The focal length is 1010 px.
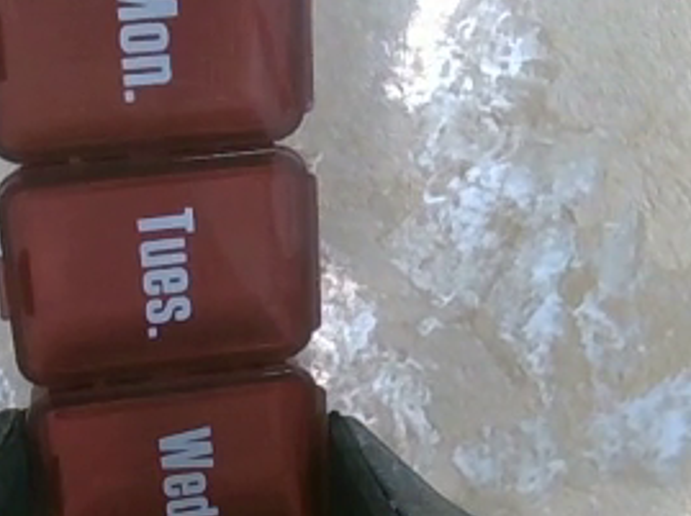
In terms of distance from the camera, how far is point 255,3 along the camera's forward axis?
11.9 centimetres

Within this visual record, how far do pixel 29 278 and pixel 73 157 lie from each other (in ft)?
0.052

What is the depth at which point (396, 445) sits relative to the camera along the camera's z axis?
7.90 inches

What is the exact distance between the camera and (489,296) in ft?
0.669

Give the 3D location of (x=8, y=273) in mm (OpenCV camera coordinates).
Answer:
(-41, 2, 120)

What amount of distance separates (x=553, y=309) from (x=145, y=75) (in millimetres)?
114

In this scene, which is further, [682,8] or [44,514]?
[682,8]

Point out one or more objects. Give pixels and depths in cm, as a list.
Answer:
- strip (147, 44): 11.6 cm

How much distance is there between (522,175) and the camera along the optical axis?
0.205 m

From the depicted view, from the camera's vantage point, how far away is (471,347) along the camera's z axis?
203mm

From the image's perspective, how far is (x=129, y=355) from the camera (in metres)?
0.125

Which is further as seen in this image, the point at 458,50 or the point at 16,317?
the point at 458,50

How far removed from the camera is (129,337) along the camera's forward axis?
125 millimetres

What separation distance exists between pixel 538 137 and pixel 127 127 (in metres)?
0.108

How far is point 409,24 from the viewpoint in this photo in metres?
0.203

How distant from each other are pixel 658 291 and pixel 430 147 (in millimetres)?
53

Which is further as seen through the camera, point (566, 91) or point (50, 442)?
point (566, 91)

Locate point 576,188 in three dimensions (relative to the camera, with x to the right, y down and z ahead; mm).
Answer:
(44, -13, 207)
